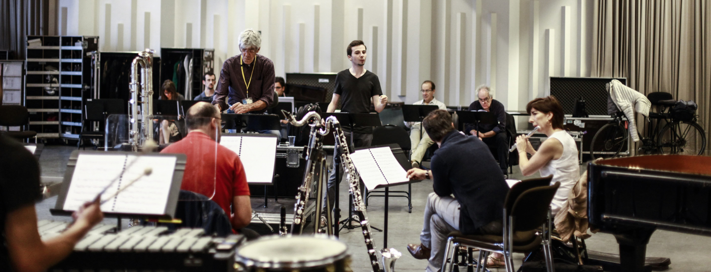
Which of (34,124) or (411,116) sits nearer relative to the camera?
(411,116)

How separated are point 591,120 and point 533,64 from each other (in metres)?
1.44

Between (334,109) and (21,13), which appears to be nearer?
(334,109)

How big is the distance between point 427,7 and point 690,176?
788cm

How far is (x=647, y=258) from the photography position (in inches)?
146

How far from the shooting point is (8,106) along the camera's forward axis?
848cm

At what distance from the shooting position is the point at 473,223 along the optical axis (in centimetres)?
289

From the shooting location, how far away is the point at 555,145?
3.28 meters

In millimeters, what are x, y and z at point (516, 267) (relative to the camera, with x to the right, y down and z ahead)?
(1050, 860, 3613)

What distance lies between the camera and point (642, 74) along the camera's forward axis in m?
9.62

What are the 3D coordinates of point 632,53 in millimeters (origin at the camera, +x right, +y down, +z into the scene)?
(4813, -1436, 9602)

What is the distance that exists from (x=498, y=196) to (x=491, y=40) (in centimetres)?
754

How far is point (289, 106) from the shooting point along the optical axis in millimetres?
7285

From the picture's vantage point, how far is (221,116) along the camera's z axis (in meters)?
4.14

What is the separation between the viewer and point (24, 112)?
8312 mm

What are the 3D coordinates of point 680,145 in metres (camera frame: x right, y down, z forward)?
(5.44, 0.16, 9.25)

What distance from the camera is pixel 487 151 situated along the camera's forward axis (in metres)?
3.01

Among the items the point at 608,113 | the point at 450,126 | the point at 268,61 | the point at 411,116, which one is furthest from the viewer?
the point at 608,113

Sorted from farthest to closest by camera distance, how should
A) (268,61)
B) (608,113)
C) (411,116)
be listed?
1. (608,113)
2. (411,116)
3. (268,61)

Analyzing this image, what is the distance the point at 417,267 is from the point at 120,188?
2272 mm

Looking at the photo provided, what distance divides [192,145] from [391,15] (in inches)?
327

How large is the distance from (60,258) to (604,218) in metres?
2.39

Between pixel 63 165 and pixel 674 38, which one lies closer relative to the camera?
pixel 63 165
